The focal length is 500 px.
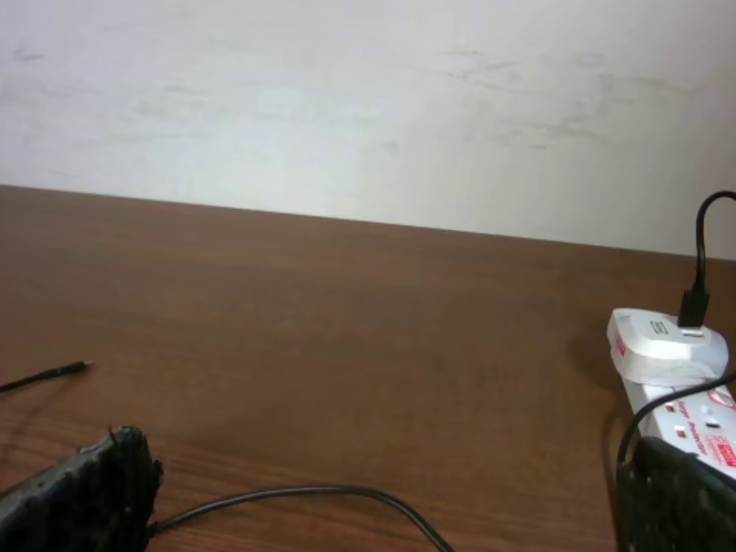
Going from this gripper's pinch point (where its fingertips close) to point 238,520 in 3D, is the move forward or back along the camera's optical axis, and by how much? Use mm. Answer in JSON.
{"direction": "forward", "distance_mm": 179}

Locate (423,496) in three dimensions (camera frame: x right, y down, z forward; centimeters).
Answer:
(3.3, 12.8, 28.8)

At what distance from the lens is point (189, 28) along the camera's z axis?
0.578 meters

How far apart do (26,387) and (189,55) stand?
16.12 inches

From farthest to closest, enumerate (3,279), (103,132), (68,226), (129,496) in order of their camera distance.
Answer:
(103,132)
(68,226)
(3,279)
(129,496)

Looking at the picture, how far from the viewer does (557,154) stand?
0.557 meters

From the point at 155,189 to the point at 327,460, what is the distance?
1.681 ft

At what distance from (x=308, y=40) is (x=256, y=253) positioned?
0.805 feet

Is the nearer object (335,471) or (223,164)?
(335,471)

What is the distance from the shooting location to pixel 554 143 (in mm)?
552

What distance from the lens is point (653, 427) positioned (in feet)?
1.005

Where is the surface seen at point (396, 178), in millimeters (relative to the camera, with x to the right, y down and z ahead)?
(36, -119, 609)

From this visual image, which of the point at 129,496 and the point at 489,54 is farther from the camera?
the point at 489,54

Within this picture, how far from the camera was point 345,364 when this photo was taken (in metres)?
0.393

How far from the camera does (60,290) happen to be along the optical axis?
1.579 ft

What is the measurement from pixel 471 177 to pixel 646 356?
323 mm

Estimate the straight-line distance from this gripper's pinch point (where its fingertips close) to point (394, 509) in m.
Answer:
0.210

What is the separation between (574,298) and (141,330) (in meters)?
0.403

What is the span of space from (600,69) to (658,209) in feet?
0.578

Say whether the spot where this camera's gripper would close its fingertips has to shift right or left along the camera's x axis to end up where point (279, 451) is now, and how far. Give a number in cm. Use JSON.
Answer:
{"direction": "left", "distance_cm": 6.0}

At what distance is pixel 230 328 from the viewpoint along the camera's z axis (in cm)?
43.3

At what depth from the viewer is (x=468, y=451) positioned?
0.318 meters

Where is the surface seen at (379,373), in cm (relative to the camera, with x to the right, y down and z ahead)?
(1.0, 7.5, 38.4)

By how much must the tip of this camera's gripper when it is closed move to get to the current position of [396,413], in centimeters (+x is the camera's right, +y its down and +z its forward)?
(1.5, 6.1, 25.1)

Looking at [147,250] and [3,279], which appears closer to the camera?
[3,279]

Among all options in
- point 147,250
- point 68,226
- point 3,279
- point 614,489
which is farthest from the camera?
point 68,226

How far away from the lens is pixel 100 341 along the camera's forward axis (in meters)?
0.414
